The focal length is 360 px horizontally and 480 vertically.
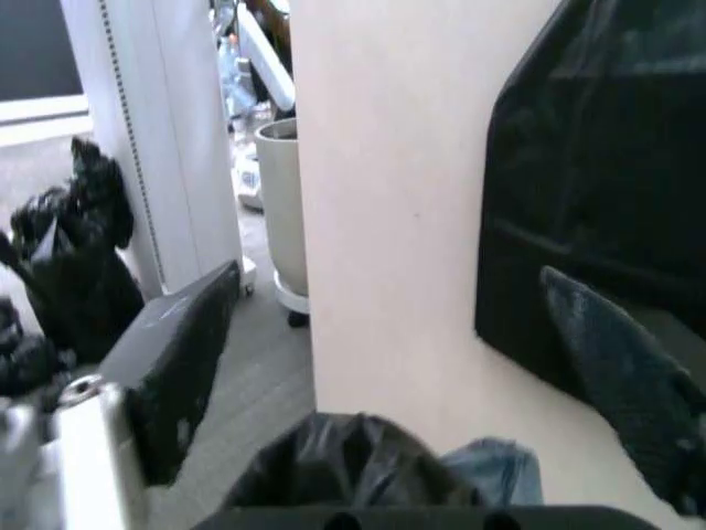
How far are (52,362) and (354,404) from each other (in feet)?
3.214

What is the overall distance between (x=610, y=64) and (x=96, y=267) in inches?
50.31

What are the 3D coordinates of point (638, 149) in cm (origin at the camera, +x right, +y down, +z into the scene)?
(24.0, -7.2, 29.5)

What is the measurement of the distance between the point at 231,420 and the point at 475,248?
30.19 inches

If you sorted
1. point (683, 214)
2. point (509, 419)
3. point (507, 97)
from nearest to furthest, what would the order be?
point (683, 214), point (507, 97), point (509, 419)

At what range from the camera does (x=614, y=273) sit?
32.3 cm

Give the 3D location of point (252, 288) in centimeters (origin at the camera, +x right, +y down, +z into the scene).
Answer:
(-39.8, 6.9, 146.3)

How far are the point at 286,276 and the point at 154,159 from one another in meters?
0.483

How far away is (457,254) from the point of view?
486mm

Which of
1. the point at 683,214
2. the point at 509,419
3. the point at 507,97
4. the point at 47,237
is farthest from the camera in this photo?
the point at 47,237

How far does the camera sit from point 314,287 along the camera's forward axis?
76.2cm

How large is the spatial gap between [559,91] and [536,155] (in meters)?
0.047

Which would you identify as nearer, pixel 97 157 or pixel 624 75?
pixel 624 75

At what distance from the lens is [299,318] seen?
1298 mm

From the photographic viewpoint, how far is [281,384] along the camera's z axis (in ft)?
3.493

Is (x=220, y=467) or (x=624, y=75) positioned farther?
(x=220, y=467)

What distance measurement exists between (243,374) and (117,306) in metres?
0.463

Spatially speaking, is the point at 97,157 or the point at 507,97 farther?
the point at 97,157

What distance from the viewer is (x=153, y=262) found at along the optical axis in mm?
1146

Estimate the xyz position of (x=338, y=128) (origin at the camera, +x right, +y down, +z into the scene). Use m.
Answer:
(-0.019, -0.170, 0.591)

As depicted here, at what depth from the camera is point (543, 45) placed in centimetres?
33.7

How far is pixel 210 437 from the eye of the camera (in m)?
0.918

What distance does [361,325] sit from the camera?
26.74 inches
